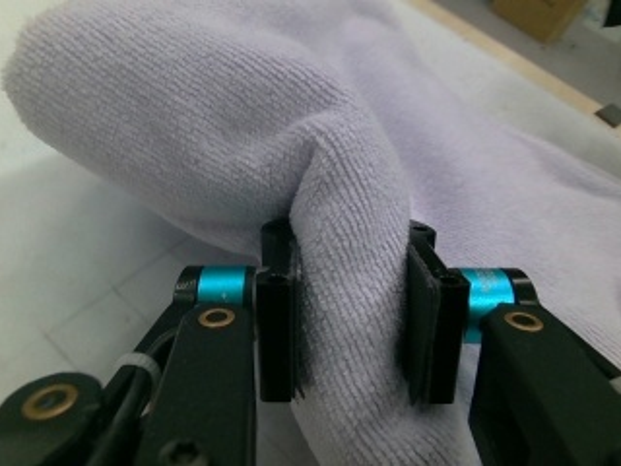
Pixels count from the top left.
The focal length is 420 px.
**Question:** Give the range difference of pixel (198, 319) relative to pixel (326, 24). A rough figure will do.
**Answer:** approx. -10 centimetres

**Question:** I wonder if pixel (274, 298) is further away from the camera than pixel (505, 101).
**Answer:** no

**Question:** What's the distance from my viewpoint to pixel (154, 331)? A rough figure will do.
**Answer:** approx. 8 centimetres

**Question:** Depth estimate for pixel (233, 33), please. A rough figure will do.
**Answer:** approx. 9 centimetres

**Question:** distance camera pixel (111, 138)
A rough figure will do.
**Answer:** approx. 8 centimetres

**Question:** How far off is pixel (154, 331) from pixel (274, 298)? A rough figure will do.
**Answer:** approx. 2 centimetres

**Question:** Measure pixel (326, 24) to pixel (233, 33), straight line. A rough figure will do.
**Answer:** approx. 10 centimetres

